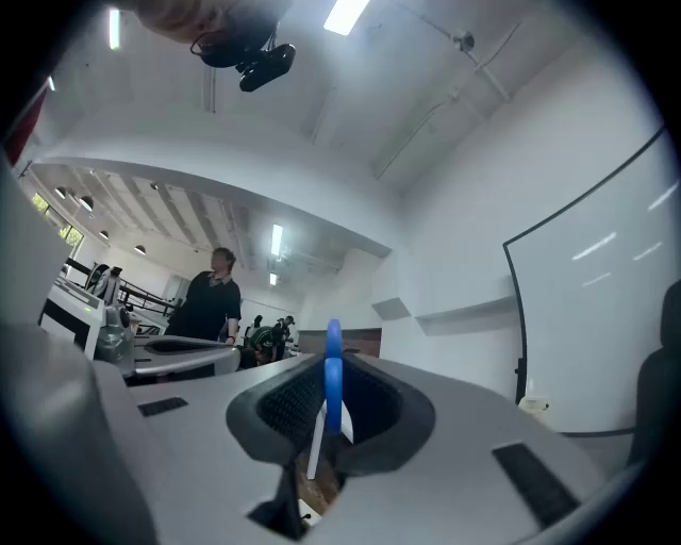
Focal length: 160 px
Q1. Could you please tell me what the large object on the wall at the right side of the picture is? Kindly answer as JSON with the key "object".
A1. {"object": "whiteboard"}

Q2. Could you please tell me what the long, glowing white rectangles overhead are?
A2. They are ceiling lights.

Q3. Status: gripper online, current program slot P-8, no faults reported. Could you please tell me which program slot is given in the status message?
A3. Program slot P-8.

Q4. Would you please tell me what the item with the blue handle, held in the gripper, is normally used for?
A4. It is normally used for cutting things such as paper.

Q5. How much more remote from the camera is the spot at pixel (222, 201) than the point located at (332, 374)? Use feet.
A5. 8.8 feet.

